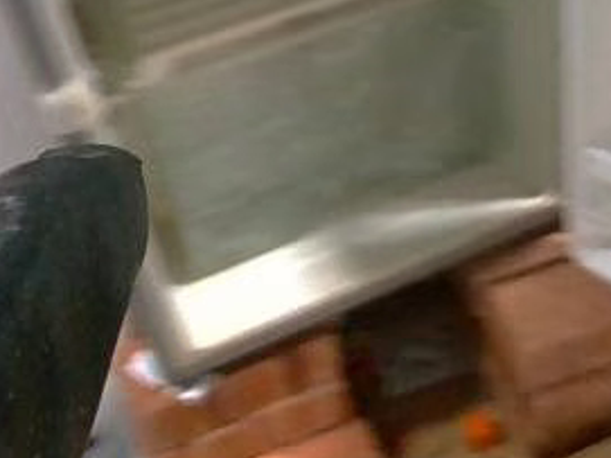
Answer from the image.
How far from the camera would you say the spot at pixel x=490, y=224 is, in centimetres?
88.5
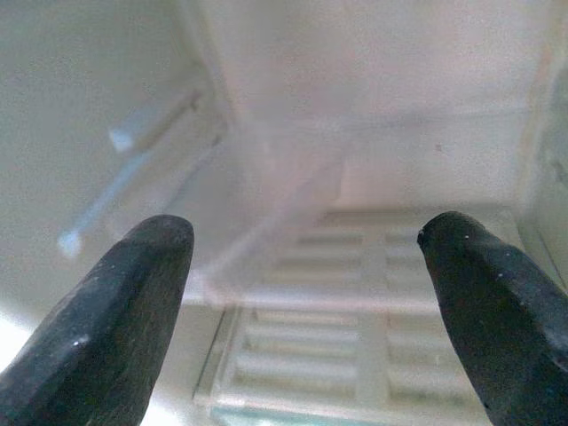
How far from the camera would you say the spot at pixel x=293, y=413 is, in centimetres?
32.3
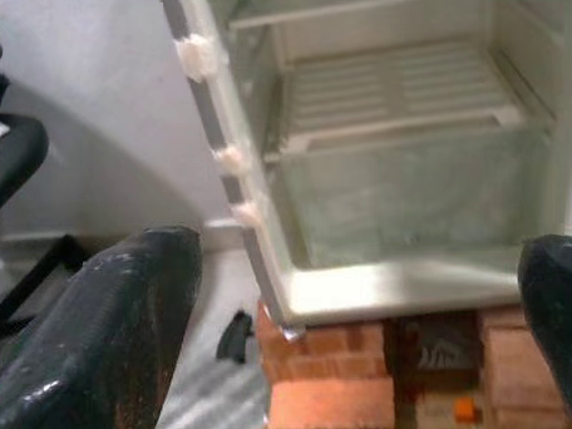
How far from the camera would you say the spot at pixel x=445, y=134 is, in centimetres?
64.1
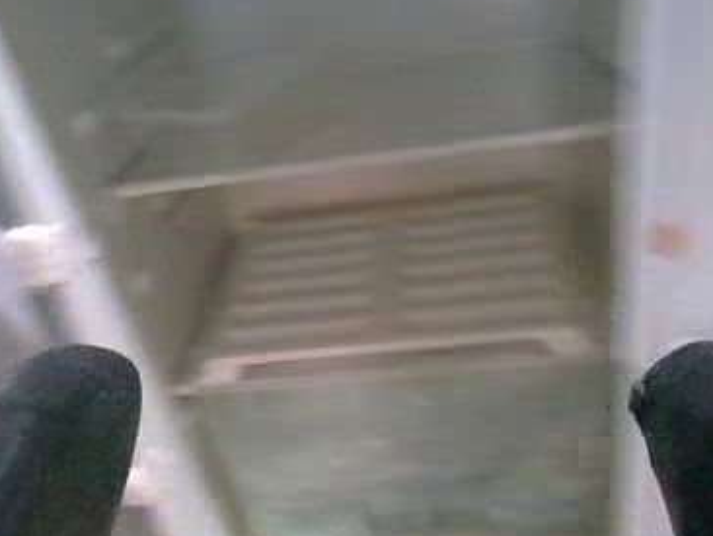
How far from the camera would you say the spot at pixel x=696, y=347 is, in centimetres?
9.5
